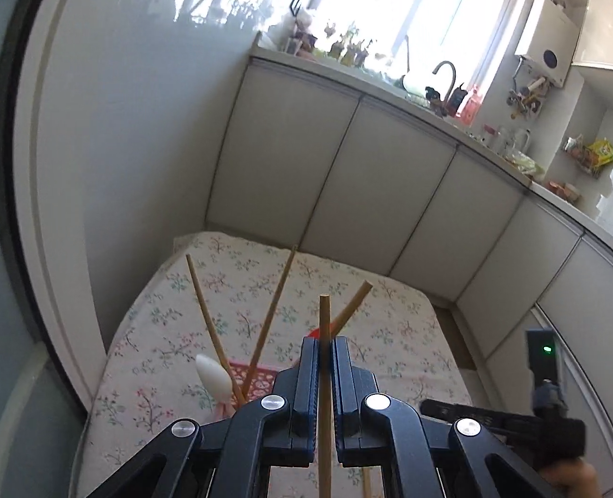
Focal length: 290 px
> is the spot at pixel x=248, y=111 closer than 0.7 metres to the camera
no
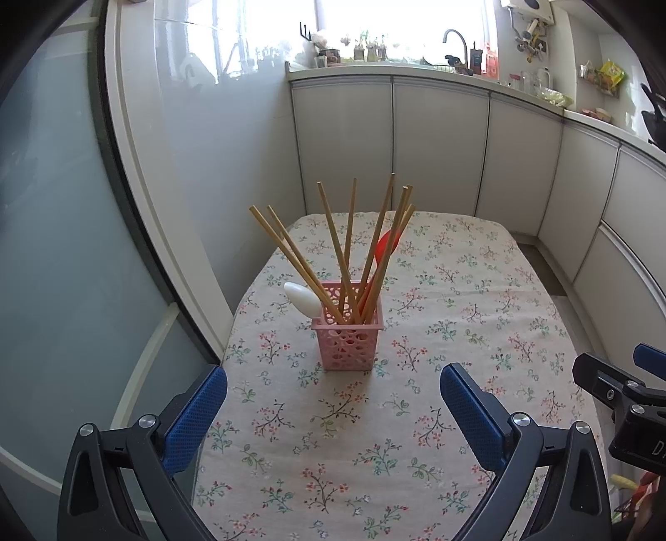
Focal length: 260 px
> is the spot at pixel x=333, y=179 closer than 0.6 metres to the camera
no
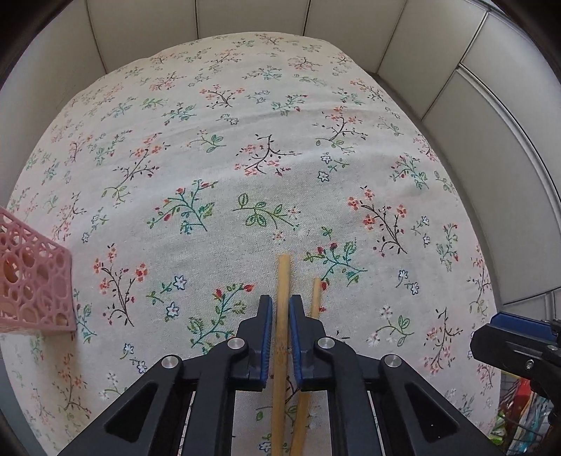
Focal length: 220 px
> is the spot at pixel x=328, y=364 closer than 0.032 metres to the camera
no
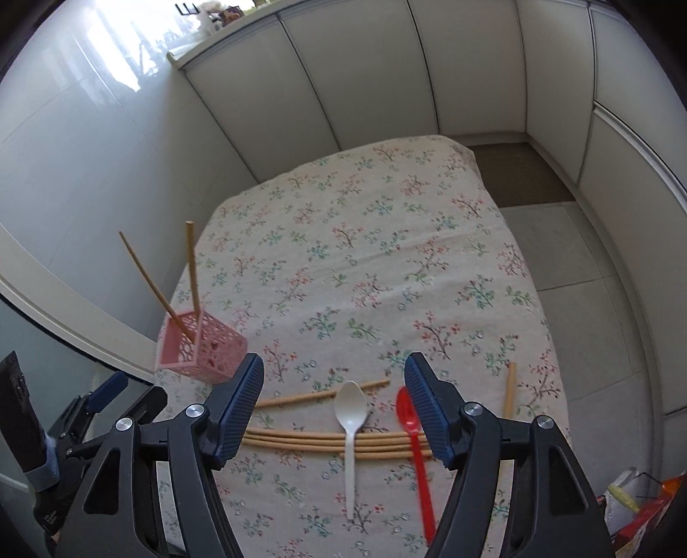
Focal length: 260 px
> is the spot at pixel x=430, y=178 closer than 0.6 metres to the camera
yes
